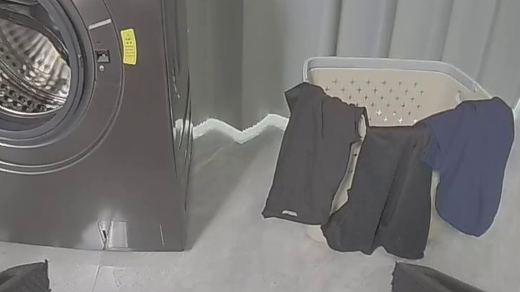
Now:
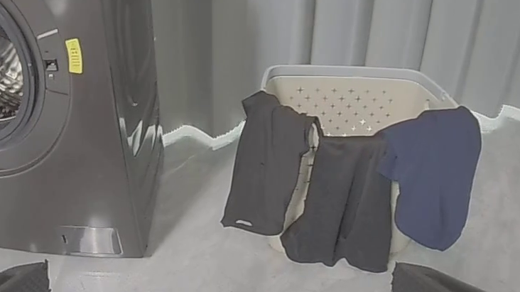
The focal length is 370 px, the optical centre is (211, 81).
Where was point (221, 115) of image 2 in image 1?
[249, 108]
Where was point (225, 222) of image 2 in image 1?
[267, 213]
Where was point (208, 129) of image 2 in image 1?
[235, 122]
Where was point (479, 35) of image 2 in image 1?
[497, 29]
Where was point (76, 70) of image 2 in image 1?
[130, 61]
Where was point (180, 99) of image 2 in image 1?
[207, 92]
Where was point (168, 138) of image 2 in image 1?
[196, 132]
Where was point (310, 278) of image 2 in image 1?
[350, 267]
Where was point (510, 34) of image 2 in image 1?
out of view
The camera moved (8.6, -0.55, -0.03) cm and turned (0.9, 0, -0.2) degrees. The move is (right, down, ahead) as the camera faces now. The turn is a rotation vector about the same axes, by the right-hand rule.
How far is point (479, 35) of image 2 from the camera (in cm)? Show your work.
Same point in image 1: (497, 29)
Lens distortion: too large to triangulate
Depth by eye ≈ 114.7 cm
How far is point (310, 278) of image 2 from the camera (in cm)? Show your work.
Same point in image 1: (350, 267)
Lens distortion: too large to triangulate
Depth by eye ≈ 70.3 cm
